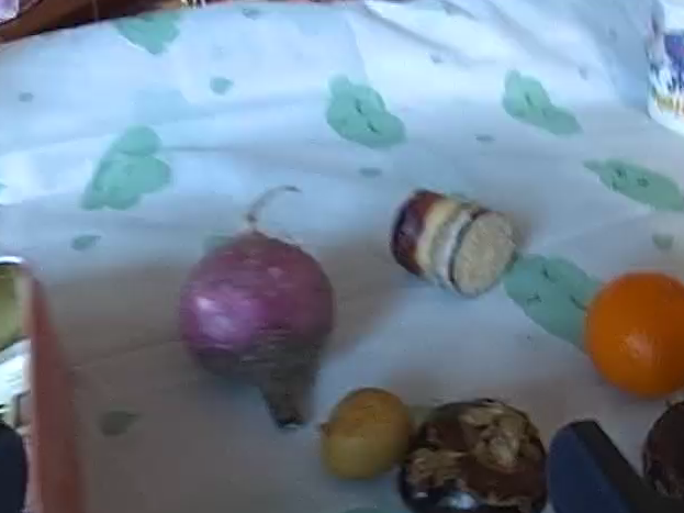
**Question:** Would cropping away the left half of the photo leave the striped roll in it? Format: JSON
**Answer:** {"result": "yes"}

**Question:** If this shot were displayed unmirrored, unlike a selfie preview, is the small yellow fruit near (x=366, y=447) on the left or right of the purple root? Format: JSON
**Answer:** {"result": "right"}

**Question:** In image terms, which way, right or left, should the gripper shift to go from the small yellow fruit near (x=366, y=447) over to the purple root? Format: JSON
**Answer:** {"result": "left"}

